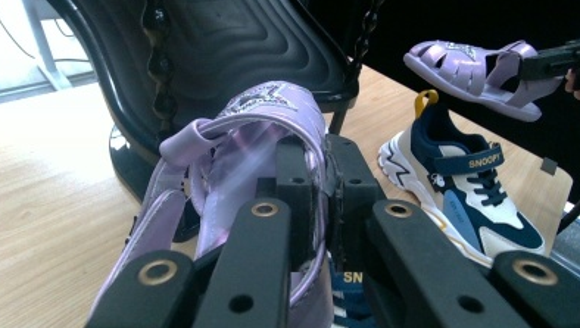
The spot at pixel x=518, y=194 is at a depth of forty-five centimetres.
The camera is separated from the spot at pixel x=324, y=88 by thirty-six centimetres.
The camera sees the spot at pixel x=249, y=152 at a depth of thirteen centimetres.
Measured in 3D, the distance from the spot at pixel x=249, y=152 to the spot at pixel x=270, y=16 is thirty centimetres.
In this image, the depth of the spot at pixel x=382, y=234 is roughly seven centimetres.
